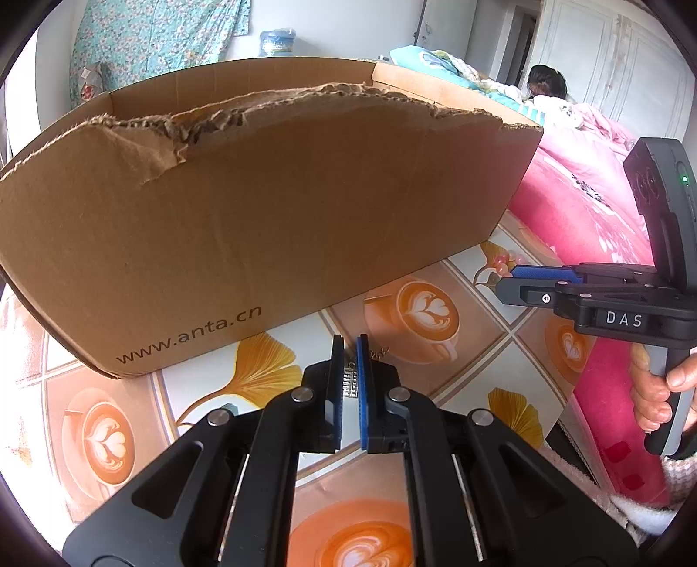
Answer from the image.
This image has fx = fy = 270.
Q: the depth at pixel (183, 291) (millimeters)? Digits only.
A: 82
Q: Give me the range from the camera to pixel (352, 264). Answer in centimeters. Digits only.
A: 12.6
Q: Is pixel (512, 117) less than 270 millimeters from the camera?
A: yes
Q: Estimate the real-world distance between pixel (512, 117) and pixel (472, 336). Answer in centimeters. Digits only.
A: 16.6
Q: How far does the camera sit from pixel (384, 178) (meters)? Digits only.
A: 0.094
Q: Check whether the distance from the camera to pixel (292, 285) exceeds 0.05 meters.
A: yes
